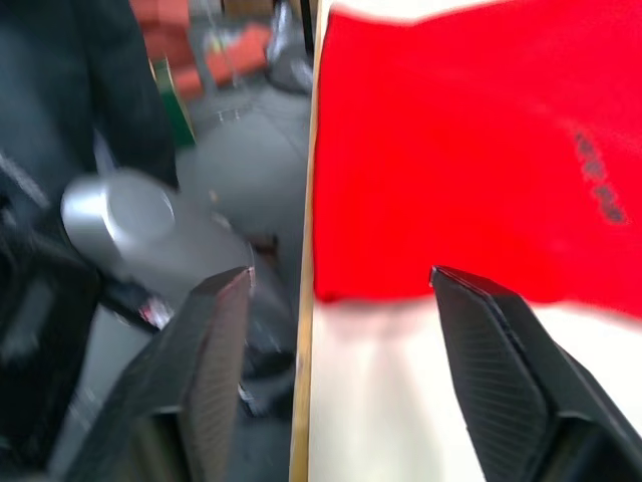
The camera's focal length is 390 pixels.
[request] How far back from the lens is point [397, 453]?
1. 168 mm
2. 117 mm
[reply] 2
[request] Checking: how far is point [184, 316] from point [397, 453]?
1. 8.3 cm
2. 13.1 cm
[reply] 1
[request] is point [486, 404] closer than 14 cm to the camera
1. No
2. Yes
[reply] 2
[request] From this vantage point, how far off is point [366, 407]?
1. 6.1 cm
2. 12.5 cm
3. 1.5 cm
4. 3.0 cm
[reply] 2
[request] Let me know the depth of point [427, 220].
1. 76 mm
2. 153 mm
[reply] 2
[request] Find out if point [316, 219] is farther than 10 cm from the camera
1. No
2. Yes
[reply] 2
